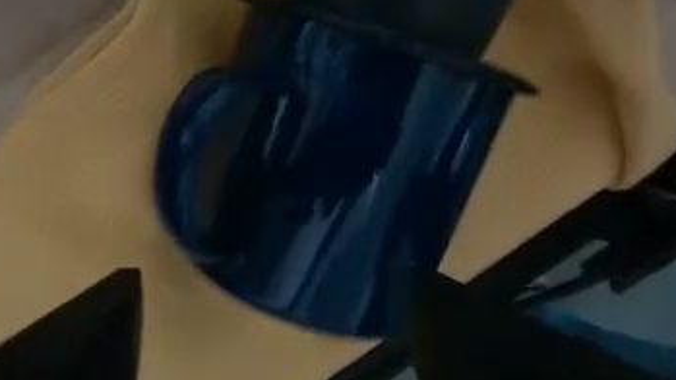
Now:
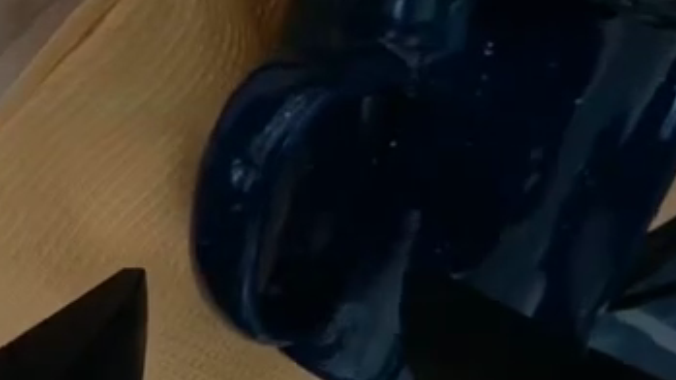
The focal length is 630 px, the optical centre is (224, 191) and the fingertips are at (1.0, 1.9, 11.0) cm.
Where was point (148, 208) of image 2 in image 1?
[123, 183]
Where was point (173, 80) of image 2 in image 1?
[150, 95]
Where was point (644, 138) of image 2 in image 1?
[450, 150]
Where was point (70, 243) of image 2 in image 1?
[64, 203]
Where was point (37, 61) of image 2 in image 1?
[55, 73]
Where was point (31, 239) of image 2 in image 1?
[34, 202]
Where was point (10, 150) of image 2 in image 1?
[24, 137]
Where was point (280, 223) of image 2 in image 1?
[217, 181]
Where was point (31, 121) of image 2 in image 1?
[46, 112]
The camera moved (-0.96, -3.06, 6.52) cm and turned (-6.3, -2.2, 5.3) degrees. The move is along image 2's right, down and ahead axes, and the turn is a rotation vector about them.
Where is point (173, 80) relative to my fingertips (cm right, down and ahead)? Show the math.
Match in image 1: (150, 95)
Lens distortion: small
With the camera's turn undone = (150, 95) rotated by (6.3, 2.2, -5.3) degrees = (161, 30)
Disparity in y = 30 - 80 = -50 px
Pixels from centre = 30 - 191 = -161 px
Depth = (focal length * move down - pixels from centre * move ahead) / disparity = (630 * (-3.06) - (-161) * 6.52) / (-50) = (-1927.8 - (-1049.72)) / (-50) = -878.08 / (-50) = 17.6 cm
Right of the camera = (x - centre x) * depth / focal length = (173 - 224) * 17.6 / 630 = -1.4 cm
Down from the camera = (y - centre y) * depth / focal length = (80 - 191) * 17.6 / 630 = -3.1 cm
From the fingertips = (right, down, depth) - fingertips = (-1.4, -3.1, 17.6) - (1.0, 1.9, 11.0) = (-2.4, -5.0, 6.6) cm
Between the fingers? no
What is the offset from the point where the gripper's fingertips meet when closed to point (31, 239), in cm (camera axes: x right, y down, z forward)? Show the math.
Match in image 1: (34, 202)
Lens distortion: small
With the camera's turn undone = (34, 202) rotated by (6.3, 2.2, -5.3) degrees = (58, 149)
Disparity in y = 149 - 239 = -90 px
Pixels from centre = 149 - 191 = -42 px
Depth = (focal length * move down - pixels from centre * move ahead) / disparity = (630 * (-3.06) - (-42) * 6.52) / (-90) = (-1927.8 - (-273.84)) / (-90) = -1653.96 / (-90) = 18.4 cm
Right of the camera = (x - centre x) * depth / focal length = (31 - 224) * 18.4 / 630 = -5.6 cm
Down from the camera = (y - centre y) * depth / focal length = (239 - 191) * 18.4 / 630 = 1.4 cm
From the fingertips = (right, down, depth) - fingertips = (-5.6, 1.4, 18.4) - (1.0, 1.9, 11.0) = (-6.6, -0.5, 7.4) cm
Between the fingers? no
